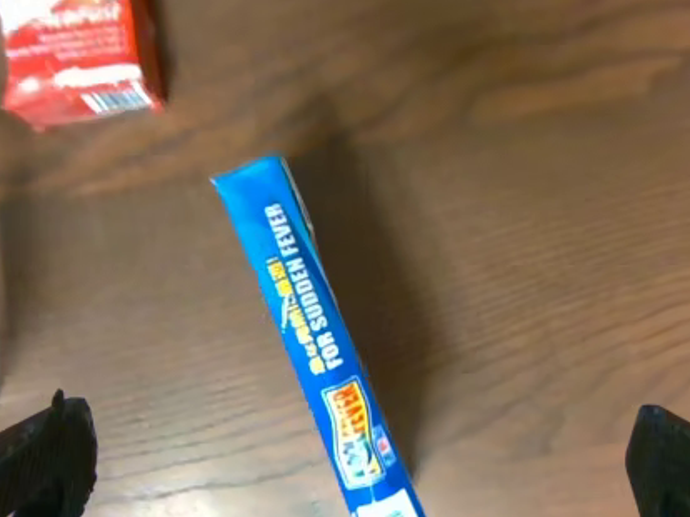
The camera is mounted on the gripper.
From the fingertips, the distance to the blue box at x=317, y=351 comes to 0.090 m.
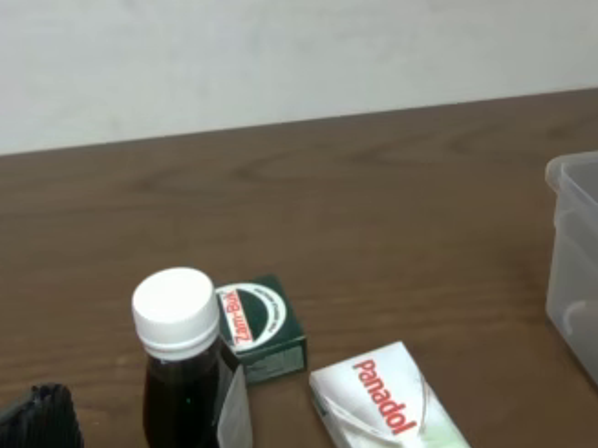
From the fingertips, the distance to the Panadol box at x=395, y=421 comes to 0.176 m.
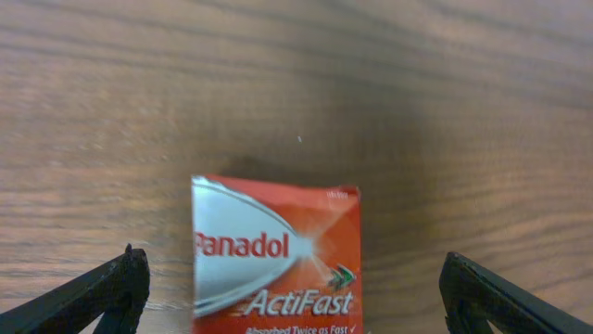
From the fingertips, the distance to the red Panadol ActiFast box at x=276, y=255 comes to 0.019 m.
